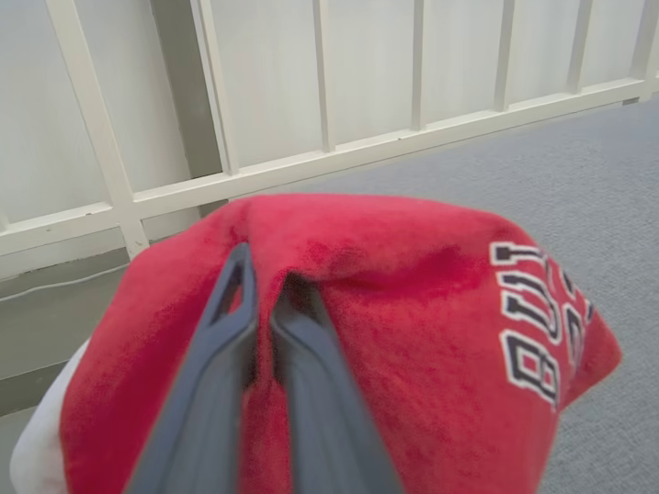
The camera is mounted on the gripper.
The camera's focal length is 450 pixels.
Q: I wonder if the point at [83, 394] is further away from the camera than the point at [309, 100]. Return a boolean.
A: false
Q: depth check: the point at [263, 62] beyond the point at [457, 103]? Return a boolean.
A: false
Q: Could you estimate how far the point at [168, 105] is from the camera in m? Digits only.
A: 0.889
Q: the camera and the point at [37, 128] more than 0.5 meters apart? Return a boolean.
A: true
